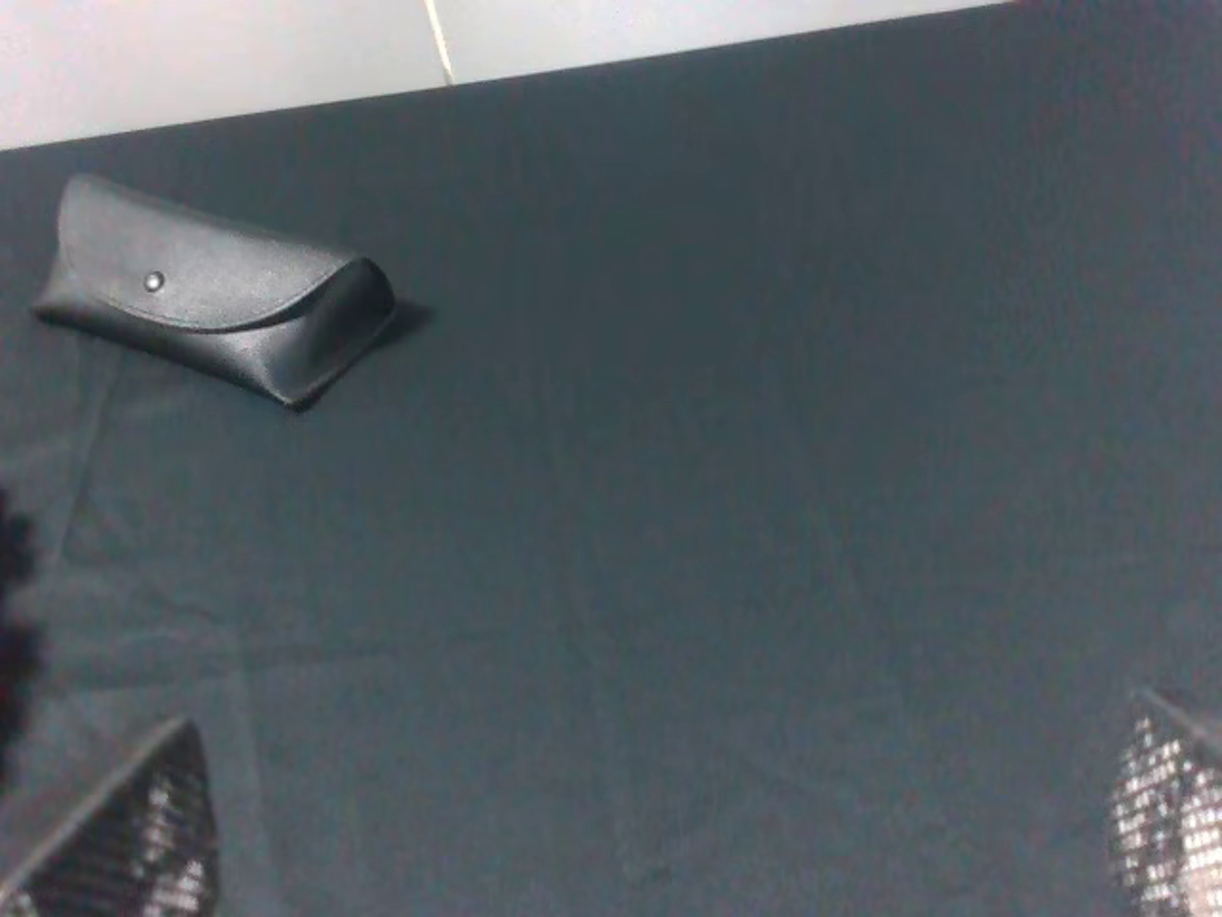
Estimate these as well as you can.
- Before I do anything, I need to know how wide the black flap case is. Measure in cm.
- Approx. 6.3cm
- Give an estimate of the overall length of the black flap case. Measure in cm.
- Approx. 15.4cm
